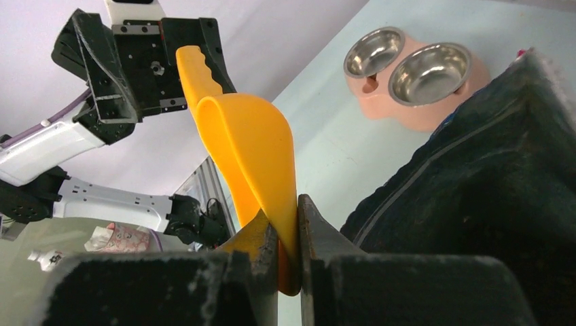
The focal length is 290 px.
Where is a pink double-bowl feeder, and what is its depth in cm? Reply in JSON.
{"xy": [413, 78], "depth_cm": 53.6}
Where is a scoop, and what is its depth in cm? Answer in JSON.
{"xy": [244, 132], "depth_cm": 13.0}
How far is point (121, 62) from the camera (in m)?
0.301
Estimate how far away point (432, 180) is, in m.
0.179
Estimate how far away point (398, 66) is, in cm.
53.5
